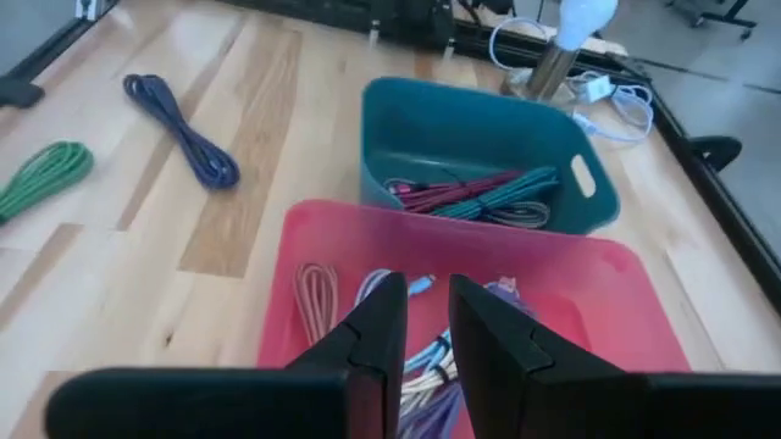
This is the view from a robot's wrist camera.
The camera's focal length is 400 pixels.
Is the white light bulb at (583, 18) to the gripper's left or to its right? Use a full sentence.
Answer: Horizontally, the white light bulb at (583, 18) is offset from the gripper to the right.
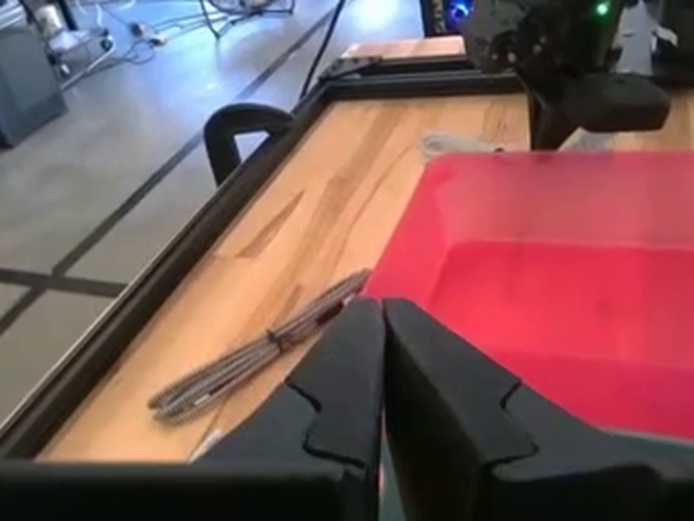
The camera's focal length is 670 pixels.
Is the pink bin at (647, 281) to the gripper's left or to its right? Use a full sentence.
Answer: Horizontally, the pink bin at (647, 281) is offset from the gripper to the right.
